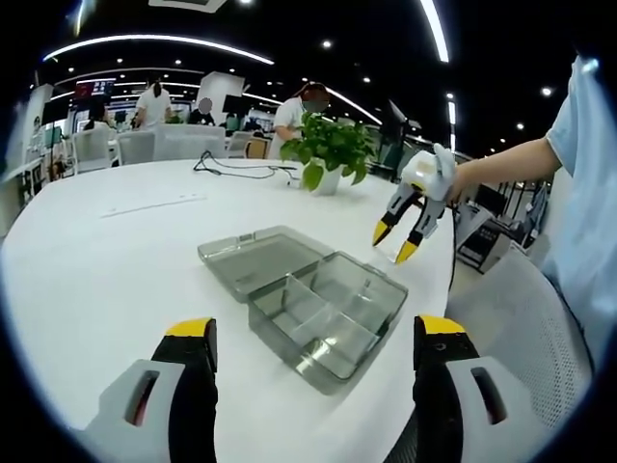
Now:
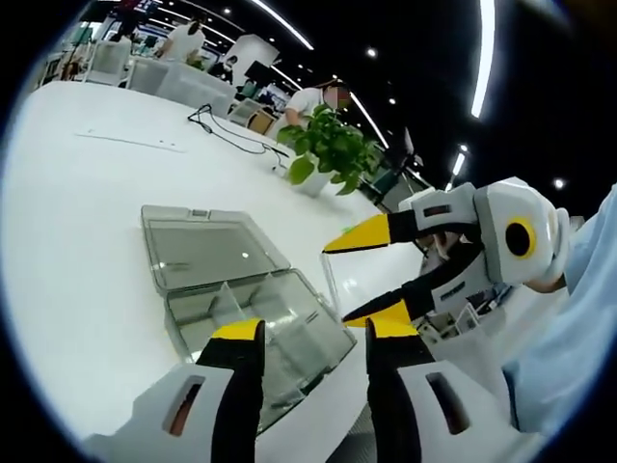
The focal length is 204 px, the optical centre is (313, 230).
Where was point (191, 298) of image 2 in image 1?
[266, 297]
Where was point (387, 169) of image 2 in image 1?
[388, 145]
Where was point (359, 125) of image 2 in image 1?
[347, 114]
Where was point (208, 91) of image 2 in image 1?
[196, 139]
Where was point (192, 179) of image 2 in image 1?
[225, 216]
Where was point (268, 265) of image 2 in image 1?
[316, 256]
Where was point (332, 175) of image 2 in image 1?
[341, 169]
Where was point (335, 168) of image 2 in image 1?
[342, 162]
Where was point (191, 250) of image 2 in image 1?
[251, 264]
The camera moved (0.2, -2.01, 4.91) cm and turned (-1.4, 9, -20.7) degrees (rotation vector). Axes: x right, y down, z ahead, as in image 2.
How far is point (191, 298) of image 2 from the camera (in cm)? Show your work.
Same point in image 1: (266, 297)
Lens distortion: too large to triangulate
Depth by eye ≈ 13.9 cm
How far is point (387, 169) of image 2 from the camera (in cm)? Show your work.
Same point in image 1: (388, 145)
Lens distortion: too large to triangulate
Depth by eye ≈ 196.4 cm
